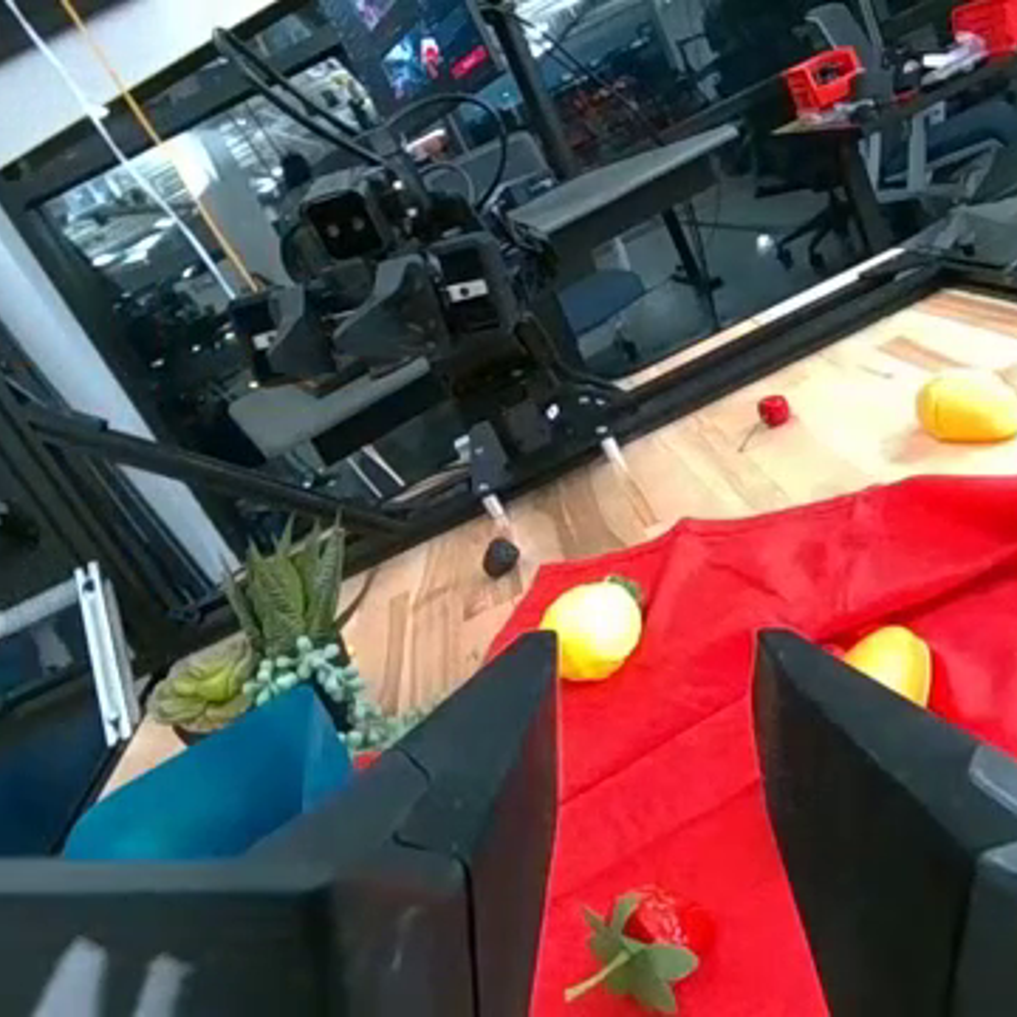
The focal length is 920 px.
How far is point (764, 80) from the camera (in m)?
3.473
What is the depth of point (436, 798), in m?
0.065
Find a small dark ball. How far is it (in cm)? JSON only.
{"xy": [501, 552], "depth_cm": 64.4}
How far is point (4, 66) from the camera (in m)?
3.399
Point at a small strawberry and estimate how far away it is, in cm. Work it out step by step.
Pixel: (653, 942)
Opposite edges: (590, 939), (695, 964)
Apparent size = √((695 − 590)² + (964 − 939)²) = 108 px
Physical size ≈ 3.3 cm
Depth = focal length × physical size / apparent size = 920 × 3.3 / 108 = 28.1 cm
